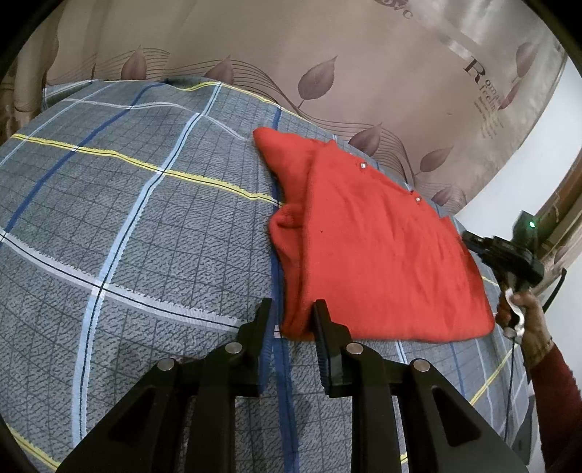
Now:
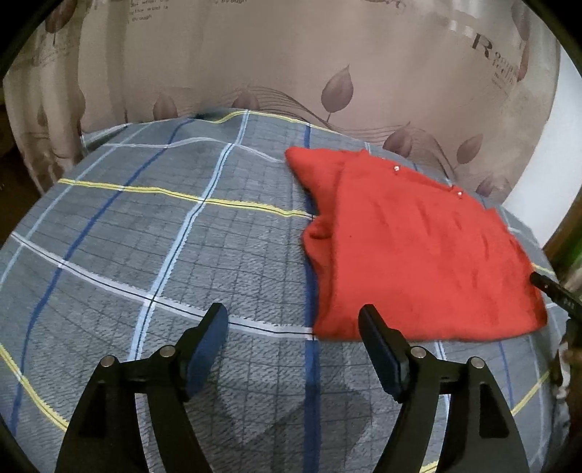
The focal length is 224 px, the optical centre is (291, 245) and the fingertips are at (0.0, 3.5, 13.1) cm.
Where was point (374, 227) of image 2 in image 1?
[344, 223]
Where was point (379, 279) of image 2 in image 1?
[348, 277]
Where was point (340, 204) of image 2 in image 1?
[312, 195]
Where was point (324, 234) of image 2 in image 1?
[292, 224]
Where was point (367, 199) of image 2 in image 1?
[337, 193]
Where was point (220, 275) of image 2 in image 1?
[179, 260]
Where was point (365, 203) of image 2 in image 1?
[336, 197]
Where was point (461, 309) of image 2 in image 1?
[422, 311]
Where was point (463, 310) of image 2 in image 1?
[423, 312]
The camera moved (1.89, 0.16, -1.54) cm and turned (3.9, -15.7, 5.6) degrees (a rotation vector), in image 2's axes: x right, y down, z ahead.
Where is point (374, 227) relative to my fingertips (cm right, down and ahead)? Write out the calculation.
Match in image 1: (344, 223)
Lens distortion: too large to triangulate
Depth by eye ≈ 16.8 cm
Right of the camera ≈ 6.6 cm
Down from the camera ≈ -1.4 cm
From the fingertips = (right, down, depth) - fingertips = (6.6, -1.4, 16.8) - (0.0, 3.5, 13.1) = (6.6, -4.9, 3.7) cm
Between the fingers? no
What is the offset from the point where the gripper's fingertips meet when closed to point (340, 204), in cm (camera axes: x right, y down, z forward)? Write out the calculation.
Match in image 1: (312, 195)
Lens distortion: small
Corrected for the turn = (312, 195) rotated by (-3.9, 15.7, -5.6) degrees = (372, 203)
Disparity in x = 372 - 340 = 32 px
Pixels from centre = 372 - 291 = 81 px
Depth = (focal length * move right - pixels from centre * move ahead) / disparity = (224 * 1.89 - 81 * (-1.54)) / 32 = (423.36 - (-124.74)) / 32 = 548.1 / 32 = 17.1 cm
Right of the camera ≈ 3.9 cm
Down from the camera ≈ -3.2 cm
From the fingertips = (right, down, depth) - fingertips = (3.9, -3.2, 17.1) - (0.0, 3.5, 13.1) = (3.9, -6.7, 4.0) cm
Between the fingers? no
